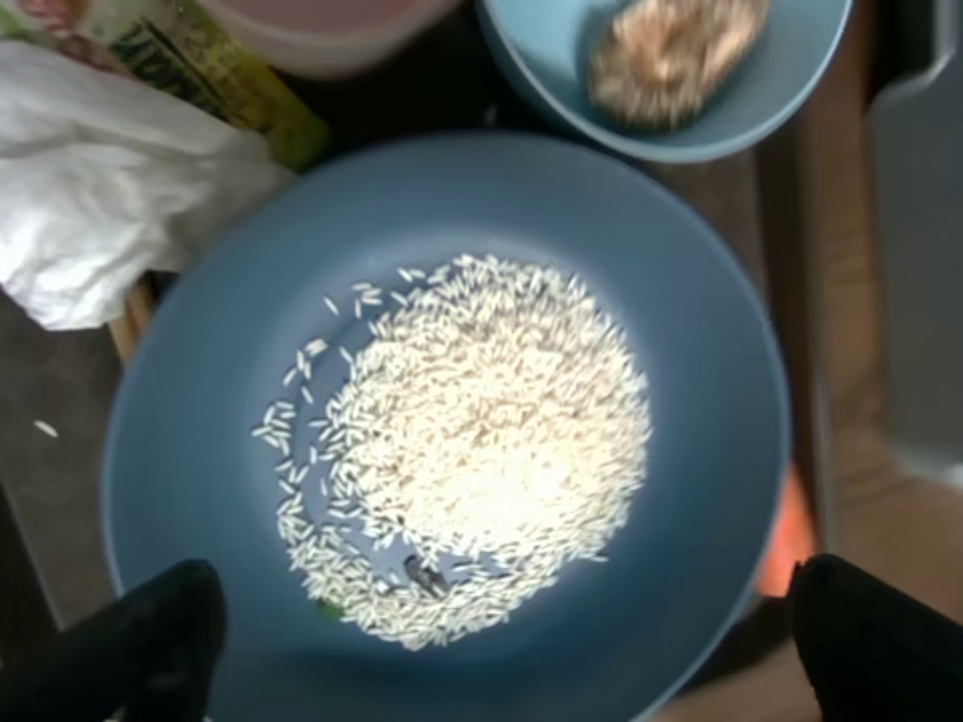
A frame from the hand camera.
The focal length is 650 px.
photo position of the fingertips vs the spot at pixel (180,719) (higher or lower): higher
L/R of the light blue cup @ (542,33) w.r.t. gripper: right
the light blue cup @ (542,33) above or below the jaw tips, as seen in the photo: above
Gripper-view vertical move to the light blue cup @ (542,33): up
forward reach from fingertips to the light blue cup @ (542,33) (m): 0.169
